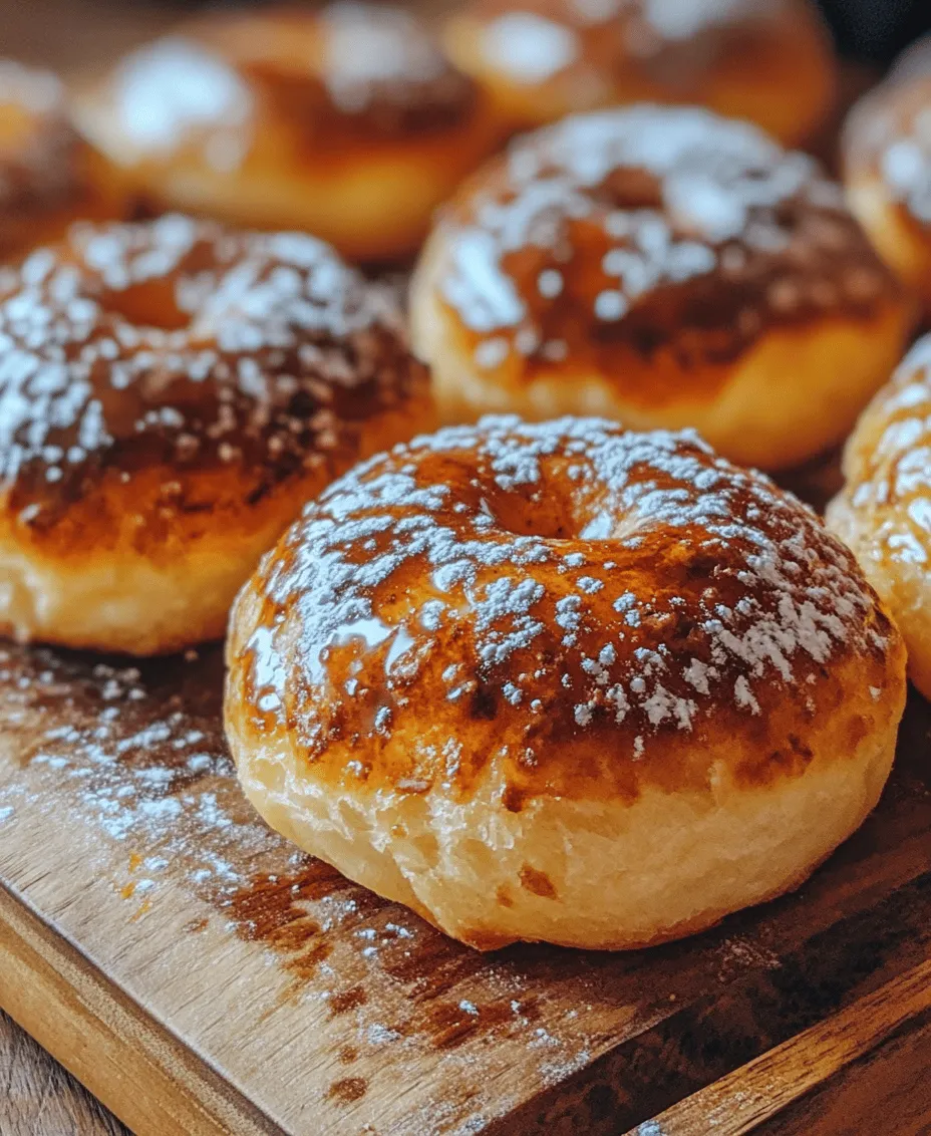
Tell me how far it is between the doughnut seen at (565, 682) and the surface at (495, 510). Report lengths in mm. 40
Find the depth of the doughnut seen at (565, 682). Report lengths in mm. 254
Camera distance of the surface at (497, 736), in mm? 252
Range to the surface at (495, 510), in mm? 285
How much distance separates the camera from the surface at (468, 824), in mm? 251
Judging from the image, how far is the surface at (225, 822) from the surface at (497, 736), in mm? 49
